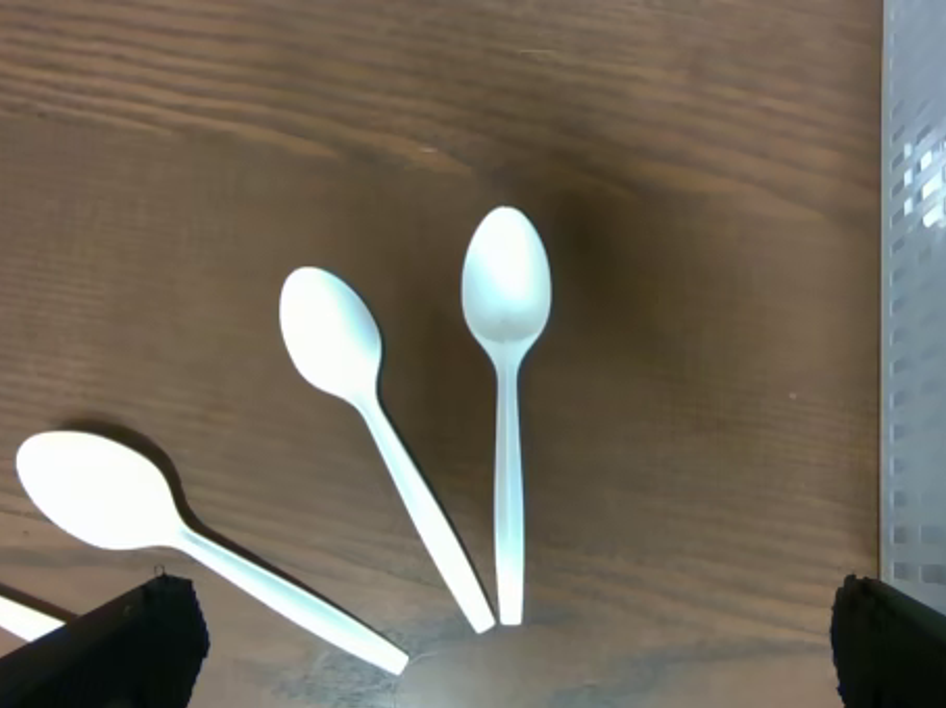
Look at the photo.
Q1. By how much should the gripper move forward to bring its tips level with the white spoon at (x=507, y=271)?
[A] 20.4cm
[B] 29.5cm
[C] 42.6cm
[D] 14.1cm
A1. A

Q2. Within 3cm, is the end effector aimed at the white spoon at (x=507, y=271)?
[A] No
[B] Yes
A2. B

